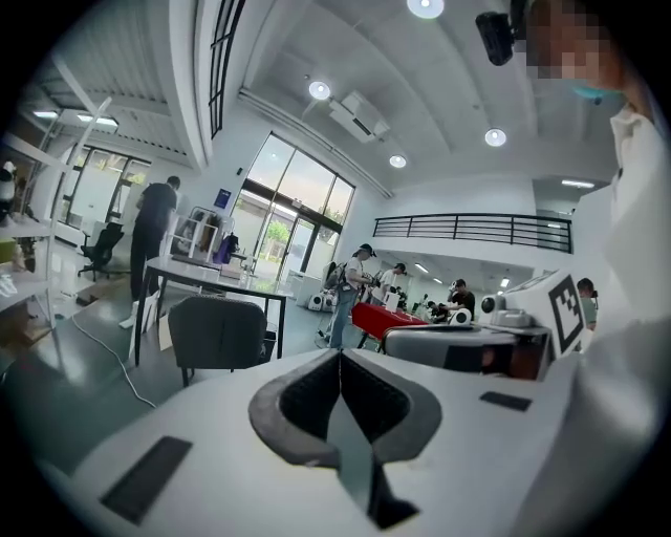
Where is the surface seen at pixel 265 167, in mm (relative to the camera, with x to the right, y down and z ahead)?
(-2143, -3019, 3986)

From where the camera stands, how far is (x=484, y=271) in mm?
3595

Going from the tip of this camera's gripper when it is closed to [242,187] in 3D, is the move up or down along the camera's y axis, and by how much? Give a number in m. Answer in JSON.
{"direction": "up", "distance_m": 2.339}

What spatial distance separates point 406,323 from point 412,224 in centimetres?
435.4

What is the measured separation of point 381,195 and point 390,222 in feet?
4.911

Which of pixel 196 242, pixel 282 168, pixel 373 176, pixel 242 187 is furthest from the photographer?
pixel 373 176

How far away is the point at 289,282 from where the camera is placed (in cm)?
434.4

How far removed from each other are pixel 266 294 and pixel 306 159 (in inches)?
205.14

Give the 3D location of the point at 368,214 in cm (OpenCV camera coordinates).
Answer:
(121.7, -218.5, 609.3)

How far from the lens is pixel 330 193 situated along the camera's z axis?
210.36 inches

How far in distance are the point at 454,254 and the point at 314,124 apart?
18.641ft

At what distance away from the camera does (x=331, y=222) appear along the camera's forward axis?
551.4cm

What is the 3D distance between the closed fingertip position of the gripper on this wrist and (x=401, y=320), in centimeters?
182.5

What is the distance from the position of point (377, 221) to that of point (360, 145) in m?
3.049

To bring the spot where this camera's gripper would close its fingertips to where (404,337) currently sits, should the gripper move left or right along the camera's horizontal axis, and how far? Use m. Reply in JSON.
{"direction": "right", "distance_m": 0.052}

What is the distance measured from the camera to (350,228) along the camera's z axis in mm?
5749

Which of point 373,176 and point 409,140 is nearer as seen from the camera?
point 409,140

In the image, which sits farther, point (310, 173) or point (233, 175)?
point (310, 173)

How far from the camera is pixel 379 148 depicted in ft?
15.993

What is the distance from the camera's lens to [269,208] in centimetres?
432.5

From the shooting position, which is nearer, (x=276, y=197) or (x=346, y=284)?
(x=346, y=284)

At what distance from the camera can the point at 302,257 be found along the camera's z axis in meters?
5.140

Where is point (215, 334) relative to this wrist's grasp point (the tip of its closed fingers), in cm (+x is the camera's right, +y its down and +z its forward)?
(-50.3, 21.0, 41.0)

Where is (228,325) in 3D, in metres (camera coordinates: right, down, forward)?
(-0.445, 0.230, 0.546)

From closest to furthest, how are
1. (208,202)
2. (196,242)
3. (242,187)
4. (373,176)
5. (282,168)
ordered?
(196,242)
(208,202)
(242,187)
(282,168)
(373,176)

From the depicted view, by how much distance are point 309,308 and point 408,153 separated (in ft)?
19.913

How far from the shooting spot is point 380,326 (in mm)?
1821
